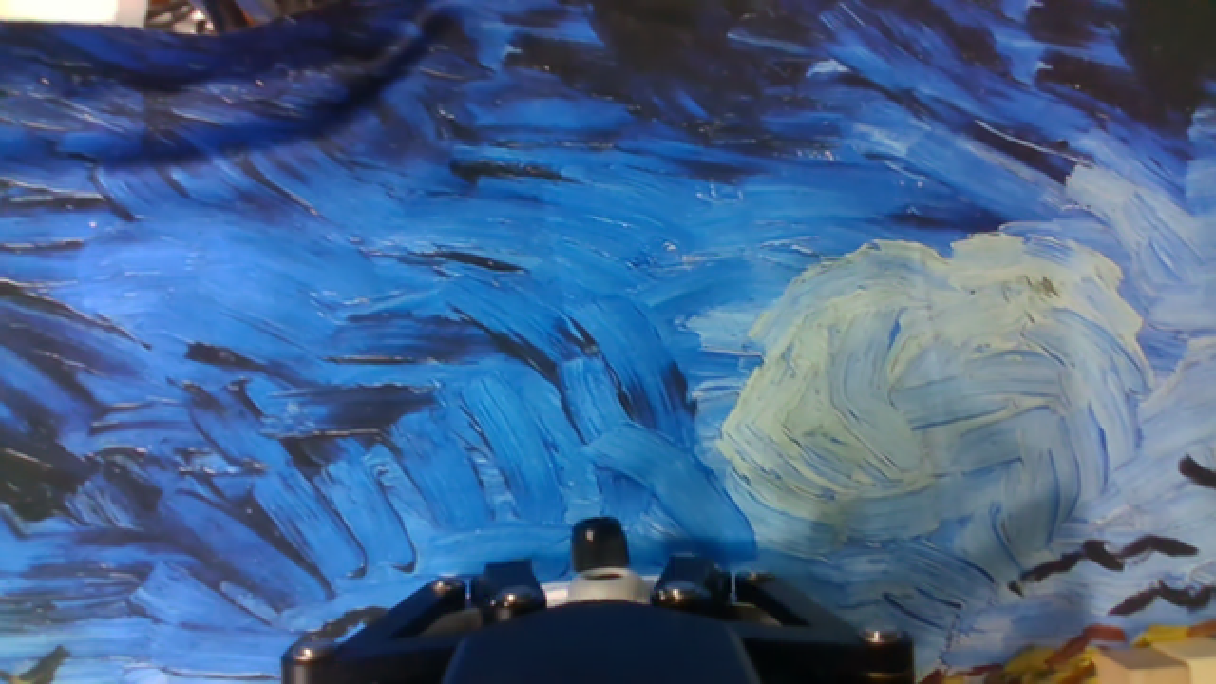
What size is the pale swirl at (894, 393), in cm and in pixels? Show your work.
Real size ≈ 19.7 cm
Edge pixels: (749, 378), (1134, 419)
Size in the image = sqrt((1134 - 749)^2 + (419 - 378)^2) = 387 px
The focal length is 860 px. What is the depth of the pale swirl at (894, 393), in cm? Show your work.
Depth = focal length * real size / size in the image = 860 * 19.7 / 387 = 43.8 cm
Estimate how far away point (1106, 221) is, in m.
0.442
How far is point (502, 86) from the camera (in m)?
0.432
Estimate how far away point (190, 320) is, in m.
0.418
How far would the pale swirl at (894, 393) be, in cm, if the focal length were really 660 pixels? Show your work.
Depth = focal length * real size / size in the image = 660 * 19.7 / 387 = 33.6 cm
